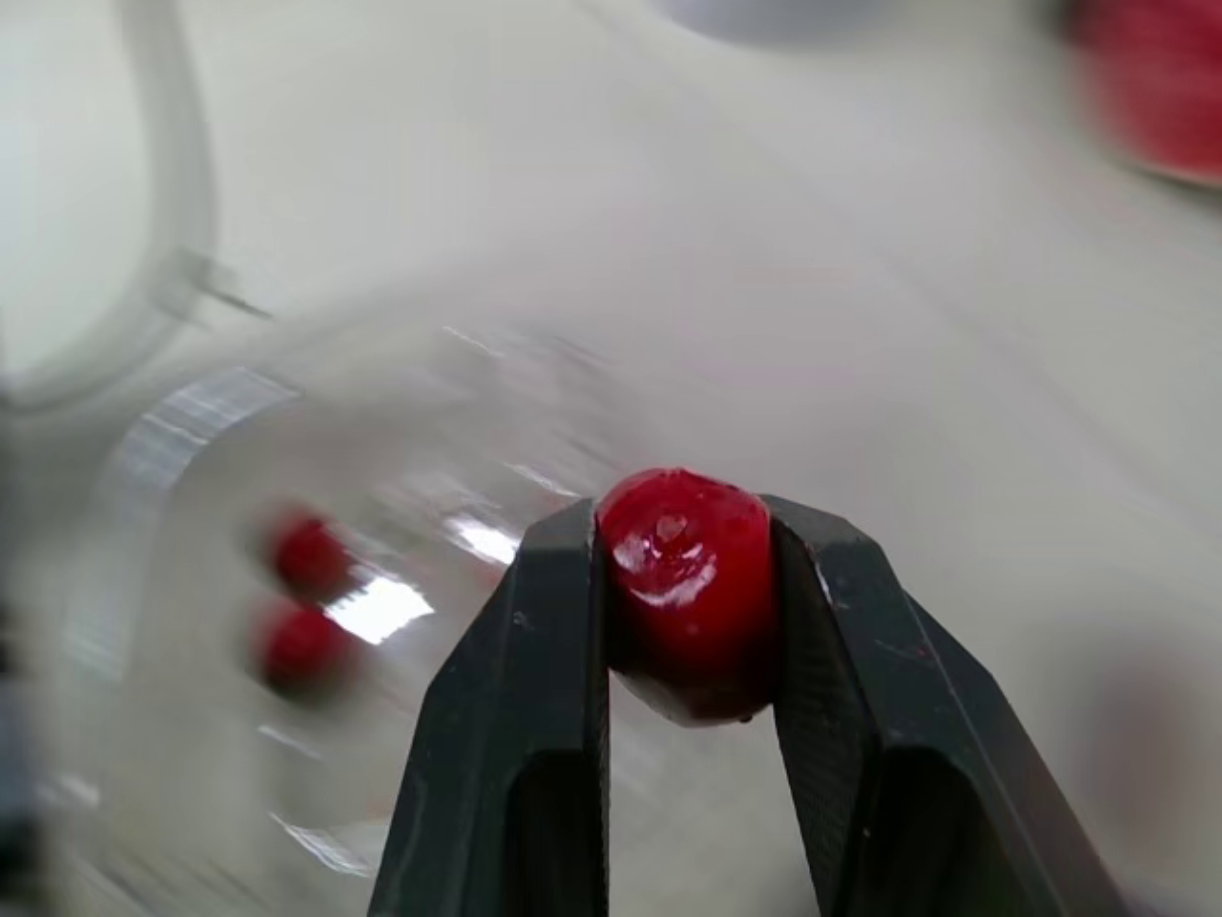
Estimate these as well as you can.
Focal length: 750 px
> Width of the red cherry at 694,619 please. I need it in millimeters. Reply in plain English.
A grasp on the red cherry at 694,619 requires a jaw opening of about 17 millimeters.
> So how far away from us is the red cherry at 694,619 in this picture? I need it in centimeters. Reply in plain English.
The camera is separated from the red cherry at 694,619 by 7.7 centimeters.
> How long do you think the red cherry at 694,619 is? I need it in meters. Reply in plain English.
The true length of the red cherry at 694,619, not its pixel size, is 0.028 meters.
